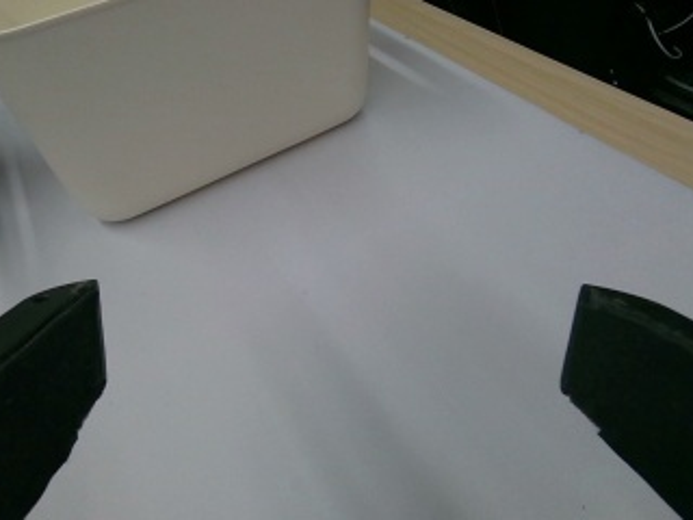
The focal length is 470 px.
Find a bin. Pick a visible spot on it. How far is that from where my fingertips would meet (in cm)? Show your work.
Where the fingertips would meet: at (322, 287), depth ≈ 11.2 cm
Bin: at (159, 92), depth ≈ 28.0 cm
Forward = object depth − fingertip depth = 28.0 − 11.2 = 16.8 cm
Right of the fingertips ≈ -8.4 cm
Down from the fingertips ≈ -10.7 cm
Distance = √(forward² + right² + down²) = √(16.8² + (-8.4)² + (-10.7)²) = 21.6 cm
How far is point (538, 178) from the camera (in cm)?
32.2
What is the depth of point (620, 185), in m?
0.309
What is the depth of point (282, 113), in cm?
33.7
